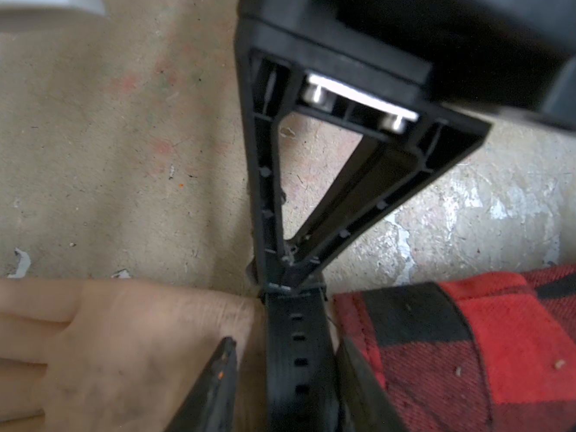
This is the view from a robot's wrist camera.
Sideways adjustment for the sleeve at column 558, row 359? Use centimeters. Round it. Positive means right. +8
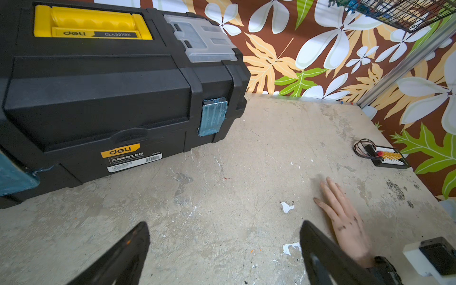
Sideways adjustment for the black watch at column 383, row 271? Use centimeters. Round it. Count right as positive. +25
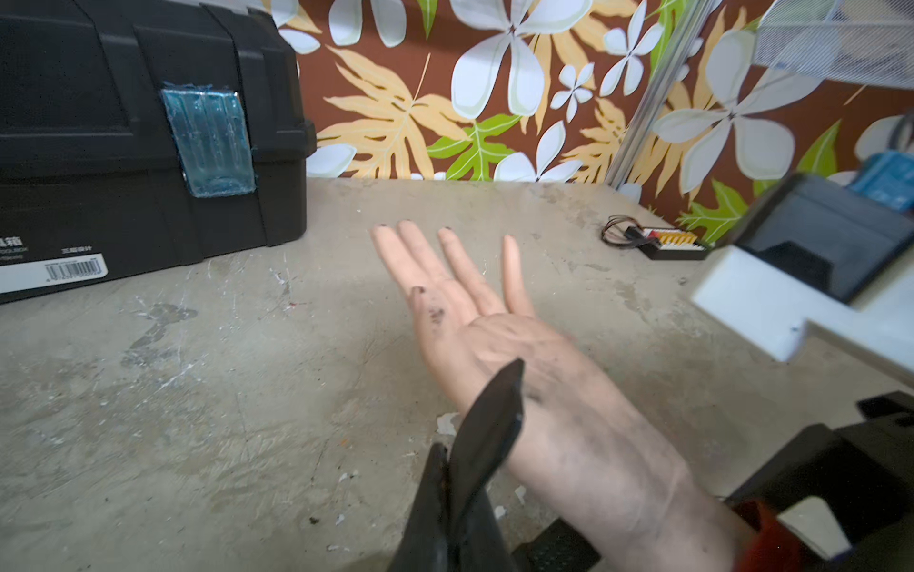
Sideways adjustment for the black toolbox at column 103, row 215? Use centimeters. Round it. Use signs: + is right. -25
